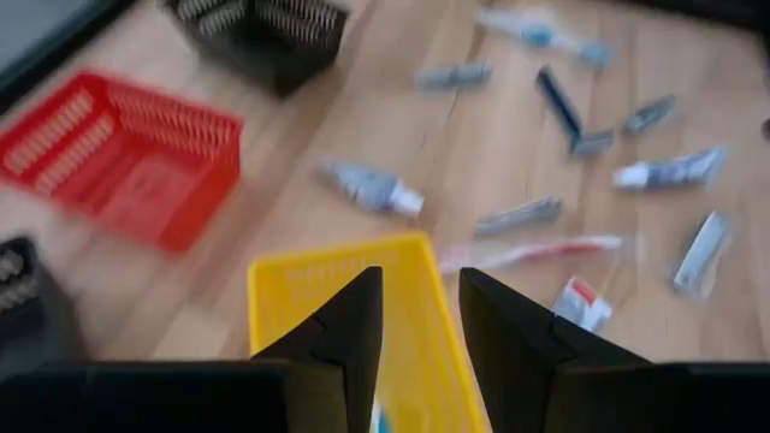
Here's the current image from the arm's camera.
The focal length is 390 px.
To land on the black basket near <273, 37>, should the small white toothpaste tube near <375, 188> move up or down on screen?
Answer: Up.
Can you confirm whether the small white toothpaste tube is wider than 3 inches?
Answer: No.
